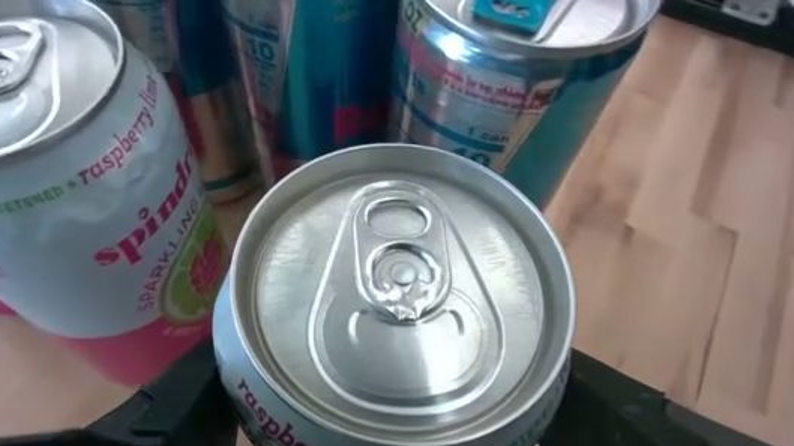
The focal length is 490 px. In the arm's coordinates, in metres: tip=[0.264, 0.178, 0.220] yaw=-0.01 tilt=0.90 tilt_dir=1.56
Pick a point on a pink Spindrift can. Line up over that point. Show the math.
Pink Spindrift can: at (48, 179)
Where the gripper would land: (398, 360)
Error right in the picture: about -0.068 m
Error up in the picture: about 0.022 m
Picture right, in the arm's axes = (cos(yaw), sin(yaw)) = (cos(-0.01), sin(-0.01)) = (1.000, -0.010)
Picture up, in the arm's axes = (-sin(yaw), cos(yaw)) = (0.010, 1.000)
Move = error right * picture right + error up * picture up = -0.068 * (1.000, -0.010) + 0.022 * (0.010, 1.000) = (-0.068, 0.023) m
New position = tip + move = (0.264, 0.178) + (-0.068, 0.023) = (0.196, 0.201) m
Length of the move = sqrt((-0.068)^2 + 0.023^2) = 0.072 m
Lined up to begin with (within 0.02 m)? 0.072 >= 0.02, so no
